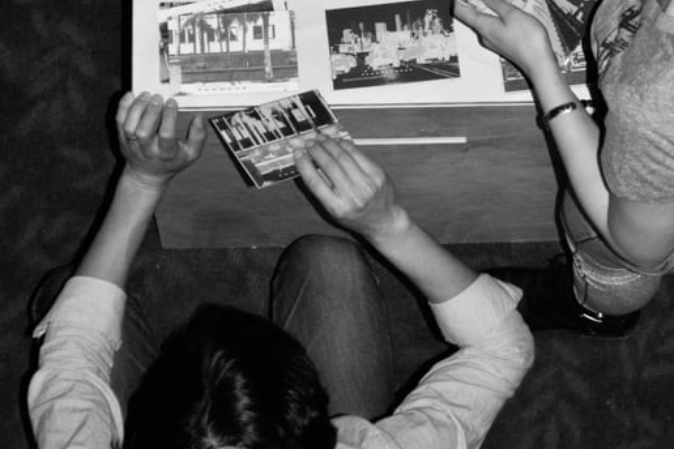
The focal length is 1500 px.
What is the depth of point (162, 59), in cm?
172.2
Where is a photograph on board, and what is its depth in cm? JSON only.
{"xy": [227, 43], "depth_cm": 173.0}
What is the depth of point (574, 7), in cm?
174.2
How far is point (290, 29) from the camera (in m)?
1.738
